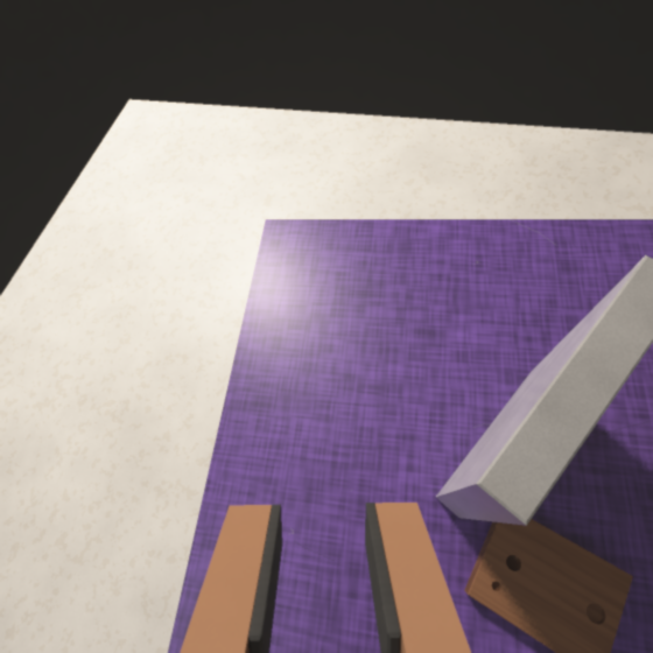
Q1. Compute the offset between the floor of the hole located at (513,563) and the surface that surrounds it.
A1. 8 mm

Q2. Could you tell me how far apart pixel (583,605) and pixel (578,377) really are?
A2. 158 mm

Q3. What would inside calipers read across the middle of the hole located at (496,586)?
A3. 5 mm

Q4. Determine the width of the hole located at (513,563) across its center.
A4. 8 mm

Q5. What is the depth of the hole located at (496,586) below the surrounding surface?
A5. 4 mm

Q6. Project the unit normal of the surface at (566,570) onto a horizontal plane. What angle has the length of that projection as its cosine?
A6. 90 deg

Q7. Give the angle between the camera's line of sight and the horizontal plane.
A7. 64 deg

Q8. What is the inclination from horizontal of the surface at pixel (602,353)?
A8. 0 deg

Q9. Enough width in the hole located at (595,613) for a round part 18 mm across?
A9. No

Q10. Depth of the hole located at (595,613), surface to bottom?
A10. 4 mm

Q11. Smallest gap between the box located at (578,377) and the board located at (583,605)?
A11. 13 mm

